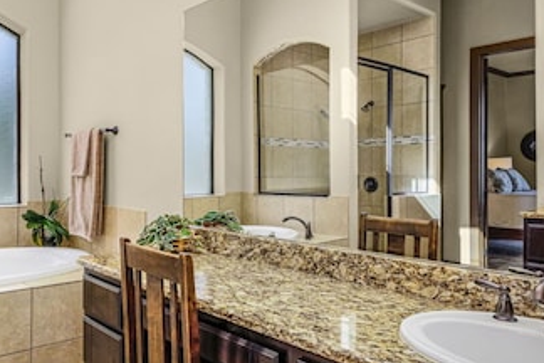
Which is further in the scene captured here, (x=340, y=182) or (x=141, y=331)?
(x=340, y=182)

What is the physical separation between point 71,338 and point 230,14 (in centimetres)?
180

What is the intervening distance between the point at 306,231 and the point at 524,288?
29.6 inches

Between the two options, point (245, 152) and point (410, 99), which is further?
point (245, 152)

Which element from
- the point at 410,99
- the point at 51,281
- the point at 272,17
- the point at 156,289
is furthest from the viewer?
the point at 51,281

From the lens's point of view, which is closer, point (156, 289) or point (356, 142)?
point (156, 289)

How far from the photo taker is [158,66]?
2536 millimetres

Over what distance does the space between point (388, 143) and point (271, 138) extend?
538 mm

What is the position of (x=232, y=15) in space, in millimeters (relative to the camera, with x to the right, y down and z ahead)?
(-182, -733, 2154)

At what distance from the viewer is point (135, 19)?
269 centimetres

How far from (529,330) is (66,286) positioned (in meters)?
2.01

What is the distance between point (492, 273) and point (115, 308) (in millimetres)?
1255

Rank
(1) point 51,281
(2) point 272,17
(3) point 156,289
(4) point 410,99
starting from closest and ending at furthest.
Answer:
(3) point 156,289, (4) point 410,99, (2) point 272,17, (1) point 51,281

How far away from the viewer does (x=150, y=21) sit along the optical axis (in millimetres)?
2582

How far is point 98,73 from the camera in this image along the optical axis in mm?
3024

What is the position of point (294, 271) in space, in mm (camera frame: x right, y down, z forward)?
(69, 331, 1897)

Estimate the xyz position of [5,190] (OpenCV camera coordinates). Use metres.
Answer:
(-1.95, 0.07, 3.31)

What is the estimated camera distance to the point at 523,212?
1.50 m

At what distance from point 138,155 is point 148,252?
57.9 inches

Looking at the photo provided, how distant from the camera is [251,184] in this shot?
2.18 m

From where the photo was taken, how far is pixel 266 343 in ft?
4.44

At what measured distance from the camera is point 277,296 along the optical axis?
154 centimetres

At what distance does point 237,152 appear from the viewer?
2.22 meters
